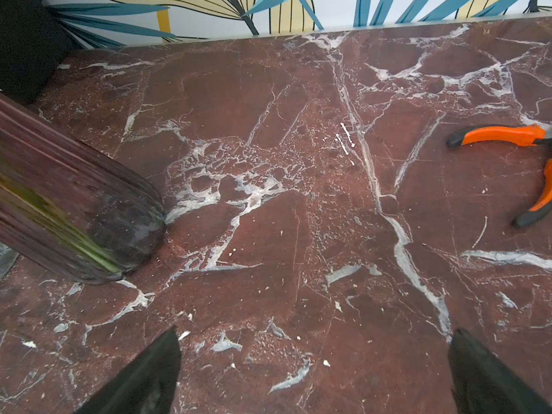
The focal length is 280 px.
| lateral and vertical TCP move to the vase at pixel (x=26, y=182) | left 185mm, up 8mm |
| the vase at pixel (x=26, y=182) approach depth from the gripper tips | 97mm |
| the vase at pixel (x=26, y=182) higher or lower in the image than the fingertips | higher |
